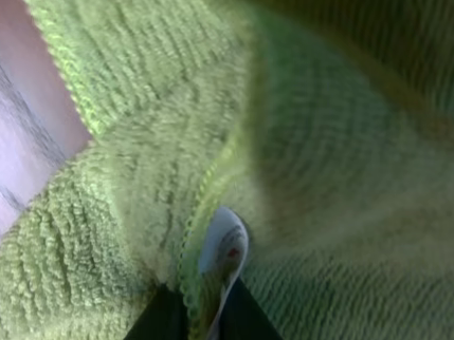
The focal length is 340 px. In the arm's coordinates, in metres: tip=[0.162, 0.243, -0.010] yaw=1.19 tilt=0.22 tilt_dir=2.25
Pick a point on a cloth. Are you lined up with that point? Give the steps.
Cloth: pixel (321, 109)
Going straight down, the gripper lands at: (196, 303)
Error right in the image ≈ 0.026 m
Error up in the image ≈ 0.053 m
Image right, in the arm's axes = (cos(yaw), sin(yaw)) = (cos(1.19), sin(1.19)) = (0.372, 0.928)
Image up, in the arm's axes = (-sin(yaw), cos(yaw)) = (-0.928, 0.372)
Move = error right × image right + error up × image up = 0.026 × (0.372, 0.928) + 0.053 × (-0.928, 0.372) = (-0.040, 0.044) m
New position = tip + move = (0.162, 0.243) + (-0.040, 0.044) = (0.122, 0.287) m
Distance to move = √((-0.040)² + 0.044²) = 0.059 m
Lined up (within 0.02 m)? 0.059 ≥ 0.02, so no
